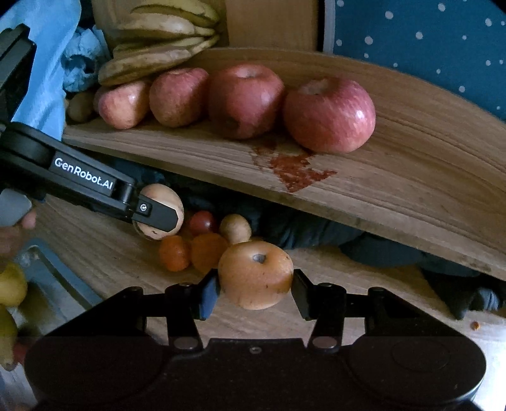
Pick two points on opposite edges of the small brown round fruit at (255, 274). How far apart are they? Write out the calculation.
True size ~ 4.0 cm
Opposite edges: (255, 241), (255, 309)
Apparent size = 309 - 241 = 68 px
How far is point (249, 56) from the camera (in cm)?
18.4
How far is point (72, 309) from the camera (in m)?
0.160
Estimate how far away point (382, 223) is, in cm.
13.2
